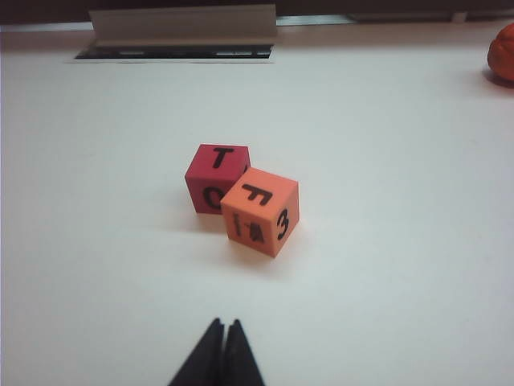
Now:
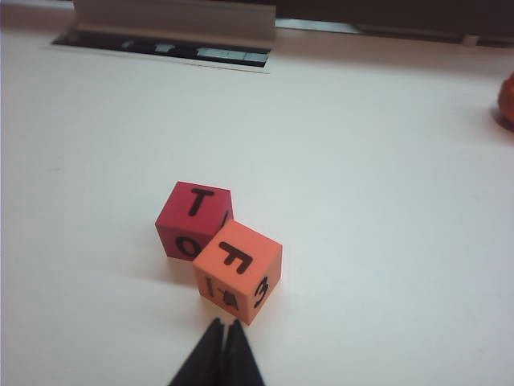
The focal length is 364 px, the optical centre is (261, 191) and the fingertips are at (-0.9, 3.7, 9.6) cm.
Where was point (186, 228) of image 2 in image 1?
[212, 178]
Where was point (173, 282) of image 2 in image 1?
[203, 231]
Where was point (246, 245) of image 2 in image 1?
[265, 184]
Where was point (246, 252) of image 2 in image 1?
[266, 190]
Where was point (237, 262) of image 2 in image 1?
[259, 197]
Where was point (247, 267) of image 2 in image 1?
[268, 200]
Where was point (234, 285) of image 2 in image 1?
[259, 214]
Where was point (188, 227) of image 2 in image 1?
[213, 176]
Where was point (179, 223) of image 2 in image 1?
[205, 174]
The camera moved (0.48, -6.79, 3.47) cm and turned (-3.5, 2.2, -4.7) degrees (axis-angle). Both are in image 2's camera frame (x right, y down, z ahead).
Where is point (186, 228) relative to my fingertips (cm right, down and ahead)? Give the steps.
Match in image 1: (212, 178)
Lens distortion: small
Without the rotation = (212, 178) rotated by (3.5, -2.2, 4.7) degrees = (200, 151)
Shift in y = 151 - 228 = -77 px
Pixels from centre = 151 - 191 = -40 px
Depth = (focal length * move down - pixels from centre * move ahead) / shift = (364 * (-6.79) - (-40) * 3.47) / (-77) = (-2471.56 - (-138.8)) / (-77) = -2332.76 / (-77) = 30.3 cm
Right of the camera = (x - centre x) * depth / focal length = (186 - 261) * 30.3 / 364 = -6.2 cm
Down from the camera = (y - centre y) * depth / focal length = (228 - 191) * 30.3 / 364 = 3.1 cm
Offset = (right, down, depth) - fingertips = (-6.2, 3.1, 30.3) - (-0.9, 3.7, 9.6) = (-5.3, -0.6, 20.7) cm
Would closing now pinch that exact spot? no
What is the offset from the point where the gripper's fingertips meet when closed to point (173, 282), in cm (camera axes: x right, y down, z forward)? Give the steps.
Match in image 1: (203, 231)
Lens distortion: small
Without the rotation = (203, 231) rotated by (3.5, -2.2, 4.7) degrees = (187, 203)
Shift in y = 203 - 282 = -79 px
Pixels from centre = 203 - 191 = 12 px
Depth = (focal length * move down - pixels from centre * move ahead) / shift = (364 * (-6.79) - 12 * 3.47) / (-79) = (-2471.56 - 41.64) / (-79) = -2513.2 / (-79) = 31.8 cm
Right of the camera = (x - centre x) * depth / focal length = (173 - 261) * 31.8 / 364 = -7.7 cm
Down from the camera = (y - centre y) * depth / focal length = (282 - 191) * 31.8 / 364 = 8.0 cm
Offset = (right, down, depth) - fingertips = (-7.7, 8.0, 31.8) - (-0.9, 3.7, 9.6) = (-6.8, 4.3, 22.2) cm
Would closing now pinch that exact spot? no
